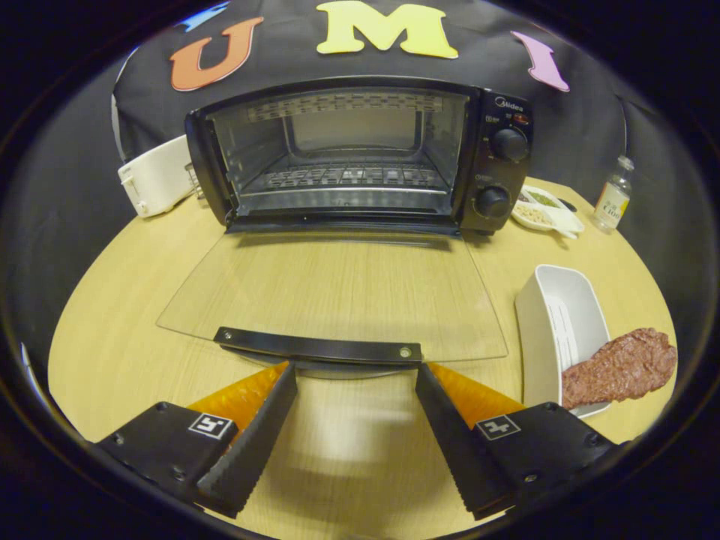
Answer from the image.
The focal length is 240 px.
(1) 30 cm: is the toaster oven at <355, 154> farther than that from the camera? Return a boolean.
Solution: True
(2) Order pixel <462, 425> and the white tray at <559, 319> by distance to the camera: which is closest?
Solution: pixel <462, 425>
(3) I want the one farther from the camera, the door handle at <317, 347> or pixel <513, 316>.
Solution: pixel <513, 316>
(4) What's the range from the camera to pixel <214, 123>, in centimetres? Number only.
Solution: 16.9
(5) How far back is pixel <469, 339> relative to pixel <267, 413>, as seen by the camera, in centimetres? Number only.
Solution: 7.8
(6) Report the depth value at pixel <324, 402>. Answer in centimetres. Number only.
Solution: 13.2
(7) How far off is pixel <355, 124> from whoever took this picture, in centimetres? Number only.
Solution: 35.0
